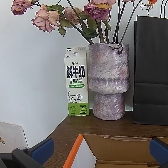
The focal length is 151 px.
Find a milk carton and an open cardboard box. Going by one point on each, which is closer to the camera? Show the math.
Milk carton: pixel (76, 82), depth: about 48.5 cm
Open cardboard box: pixel (123, 148), depth: about 28.3 cm
Depths: 28.3 < 48.5
Answer: open cardboard box
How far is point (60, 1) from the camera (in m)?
0.48
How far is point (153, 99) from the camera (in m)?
0.43
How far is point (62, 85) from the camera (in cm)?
61.1
